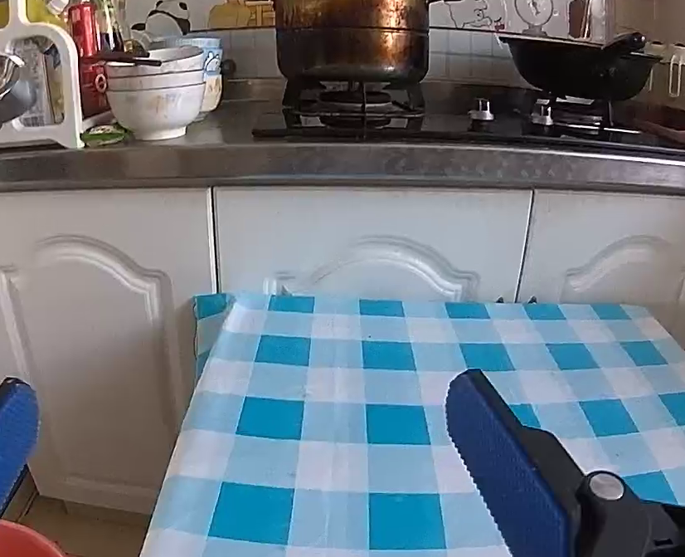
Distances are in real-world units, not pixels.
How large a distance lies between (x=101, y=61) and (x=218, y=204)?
257mm

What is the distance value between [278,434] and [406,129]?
38.9 centimetres

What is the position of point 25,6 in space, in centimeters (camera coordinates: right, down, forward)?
(-37.9, -33.7, 47.0)

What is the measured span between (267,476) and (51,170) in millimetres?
449

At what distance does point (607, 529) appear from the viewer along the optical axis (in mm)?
67

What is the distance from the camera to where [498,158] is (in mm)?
576

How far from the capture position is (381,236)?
0.636 m

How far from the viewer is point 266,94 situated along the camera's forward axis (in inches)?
39.94

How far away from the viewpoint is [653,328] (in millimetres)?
621

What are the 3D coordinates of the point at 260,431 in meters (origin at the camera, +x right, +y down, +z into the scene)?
(-0.067, 0.134, 0.427)

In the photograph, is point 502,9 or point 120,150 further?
point 502,9

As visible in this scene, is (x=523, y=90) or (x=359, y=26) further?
(x=523, y=90)

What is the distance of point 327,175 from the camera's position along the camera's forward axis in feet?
1.878

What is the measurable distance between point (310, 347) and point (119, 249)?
11.25 inches

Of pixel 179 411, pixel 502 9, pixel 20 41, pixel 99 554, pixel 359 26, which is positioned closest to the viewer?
pixel 20 41

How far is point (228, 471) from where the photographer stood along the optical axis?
0.378m

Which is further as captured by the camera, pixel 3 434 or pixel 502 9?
pixel 502 9

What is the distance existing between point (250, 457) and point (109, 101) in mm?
460

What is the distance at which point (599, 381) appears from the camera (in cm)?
51.6

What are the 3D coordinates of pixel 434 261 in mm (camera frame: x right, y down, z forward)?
(121, -21, 656)

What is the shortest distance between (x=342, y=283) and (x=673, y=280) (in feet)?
1.813

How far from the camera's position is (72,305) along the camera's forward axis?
64.6 cm

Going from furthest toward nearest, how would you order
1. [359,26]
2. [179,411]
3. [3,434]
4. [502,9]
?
1. [502,9]
2. [179,411]
3. [359,26]
4. [3,434]
